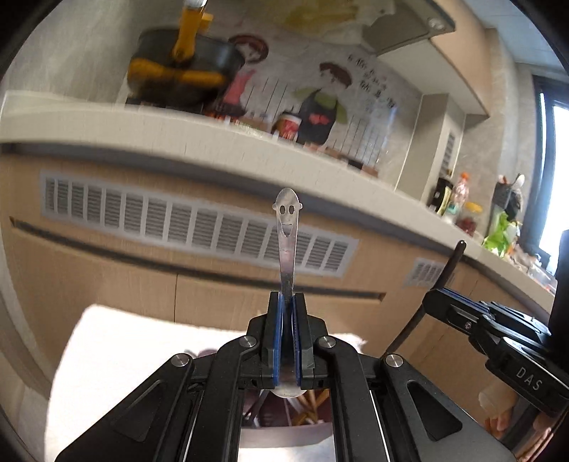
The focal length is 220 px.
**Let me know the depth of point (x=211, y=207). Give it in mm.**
Depth: 287 mm.

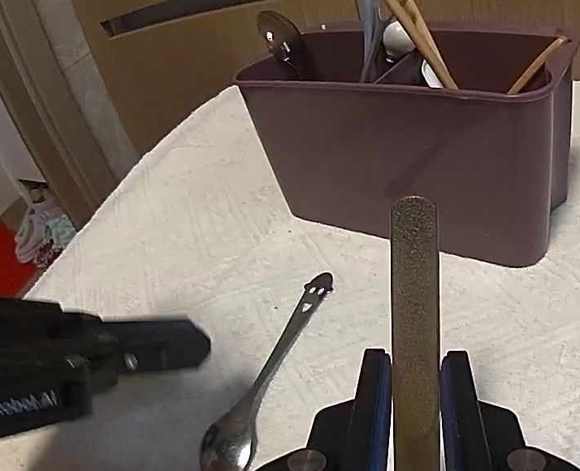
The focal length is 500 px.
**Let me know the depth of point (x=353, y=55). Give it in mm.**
Depth: 308 mm.

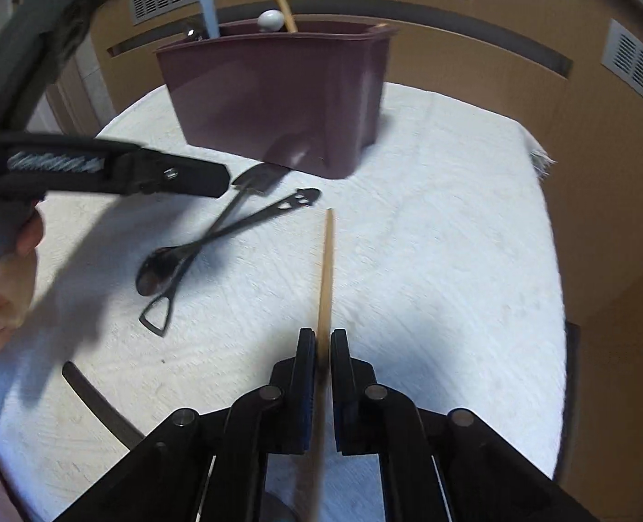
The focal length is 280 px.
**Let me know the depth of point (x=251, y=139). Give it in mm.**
Depth: 199 mm.

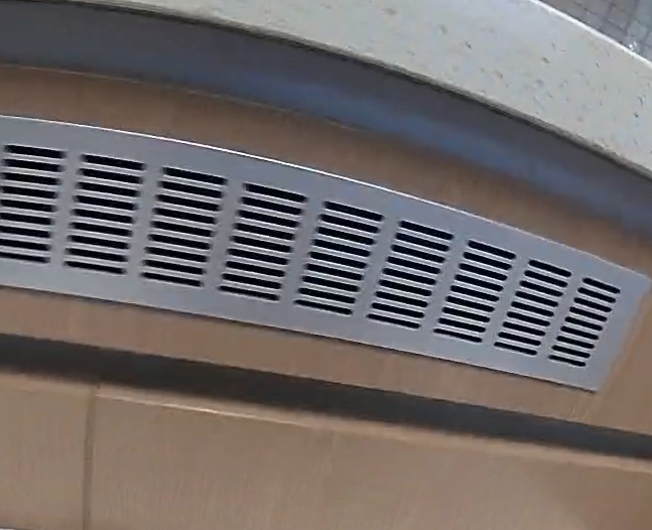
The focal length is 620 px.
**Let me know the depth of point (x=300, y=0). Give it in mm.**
Depth: 232 mm.

